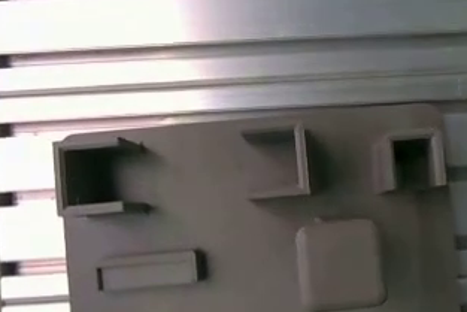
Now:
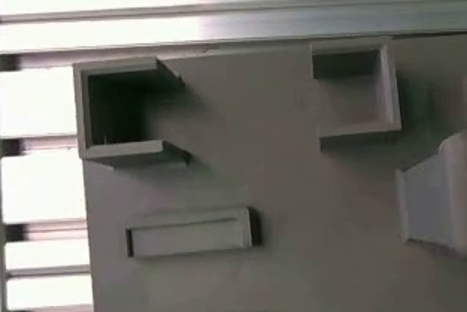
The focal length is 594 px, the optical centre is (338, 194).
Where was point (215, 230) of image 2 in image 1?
[168, 269]
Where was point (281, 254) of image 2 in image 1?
[222, 287]
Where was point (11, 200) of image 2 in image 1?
[5, 243]
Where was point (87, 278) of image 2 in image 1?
[66, 305]
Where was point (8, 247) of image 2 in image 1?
[3, 280]
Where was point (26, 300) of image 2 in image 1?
out of view
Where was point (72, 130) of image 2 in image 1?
[54, 186]
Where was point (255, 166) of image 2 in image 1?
[202, 216]
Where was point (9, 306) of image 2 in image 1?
out of view
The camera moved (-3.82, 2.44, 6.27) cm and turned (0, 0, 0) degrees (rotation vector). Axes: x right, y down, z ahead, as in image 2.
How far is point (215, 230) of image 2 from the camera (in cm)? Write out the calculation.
Match in image 1: (168, 269)
Lens distortion: small
Corrected for the turn = (168, 269) rotated by (0, 0, 0) degrees = (168, 269)
Parallax in x = 168 - 215 = -47 px
Pixels from centre = 168 - 338 = -170 px
Depth = (focal length * move right - pixels from centre * move ahead) / parallax = (594 * (-3.82) - (-170) * 6.27) / (-47) = (-2269.08 - (-1065.9)) / (-47) = -1203.18 / (-47) = 25.6 cm
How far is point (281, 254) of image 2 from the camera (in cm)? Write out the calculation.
Match in image 1: (222, 287)
Lens distortion: small
Corrected for the turn = (222, 287) rotated by (0, 0, 0) degrees = (222, 287)
Parallax in x = 222 - 281 = -59 px
Pixels from centre = 222 - 338 = -116 px
Depth = (focal length * move right - pixels from centre * move ahead) / parallax = (594 * (-3.82) - (-116) * 6.27) / (-59) = (-2269.08 - (-727.32)) / (-59) = -1541.76 / (-59) = 26.1 cm
